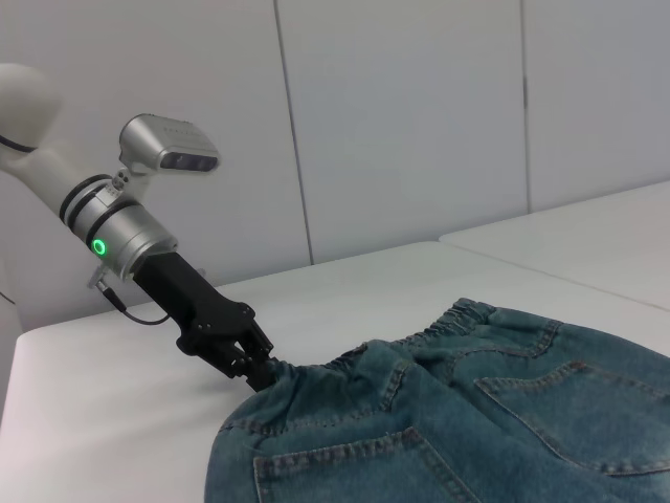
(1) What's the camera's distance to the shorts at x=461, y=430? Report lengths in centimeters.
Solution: 44 centimeters.
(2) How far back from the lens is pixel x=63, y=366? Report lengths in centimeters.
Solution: 67 centimeters.
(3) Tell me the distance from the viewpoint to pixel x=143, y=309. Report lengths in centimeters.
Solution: 84 centimeters.
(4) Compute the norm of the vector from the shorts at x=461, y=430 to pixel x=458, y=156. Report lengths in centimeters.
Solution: 64 centimeters.
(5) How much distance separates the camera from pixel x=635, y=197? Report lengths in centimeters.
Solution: 112 centimeters.
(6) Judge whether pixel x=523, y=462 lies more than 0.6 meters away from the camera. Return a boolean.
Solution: False
